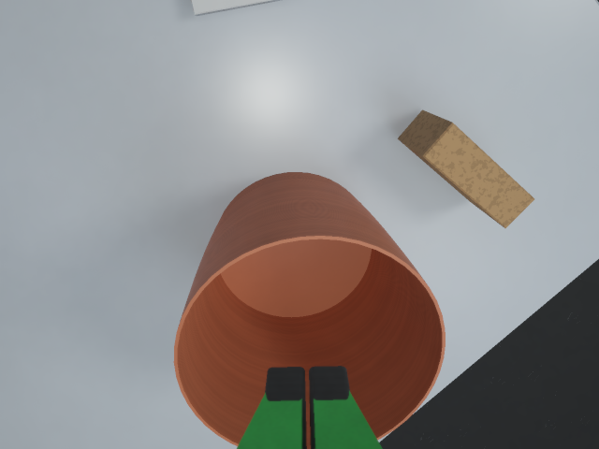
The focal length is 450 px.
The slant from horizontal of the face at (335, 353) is 86°.
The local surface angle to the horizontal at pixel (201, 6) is 0°.
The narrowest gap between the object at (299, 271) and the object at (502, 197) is 3.7 centimetres.
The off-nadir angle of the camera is 23°.
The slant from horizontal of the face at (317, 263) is 0°.
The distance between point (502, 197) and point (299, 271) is 12.3 centimetres.
